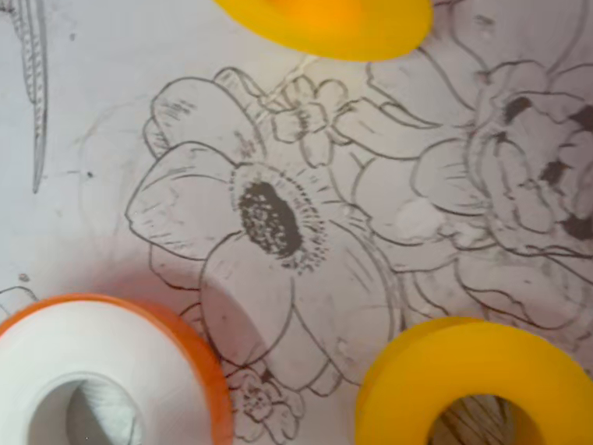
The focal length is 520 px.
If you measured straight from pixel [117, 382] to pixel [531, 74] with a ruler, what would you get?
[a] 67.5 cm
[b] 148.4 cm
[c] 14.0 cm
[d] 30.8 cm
[c]
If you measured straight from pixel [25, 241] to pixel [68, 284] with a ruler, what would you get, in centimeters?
1.9 cm.
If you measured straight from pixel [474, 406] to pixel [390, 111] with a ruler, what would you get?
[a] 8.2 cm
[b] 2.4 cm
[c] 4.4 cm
[a]
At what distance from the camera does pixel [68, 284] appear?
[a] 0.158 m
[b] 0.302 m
[a]
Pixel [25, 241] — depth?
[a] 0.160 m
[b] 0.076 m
[a]
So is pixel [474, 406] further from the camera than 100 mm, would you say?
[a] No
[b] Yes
[b]
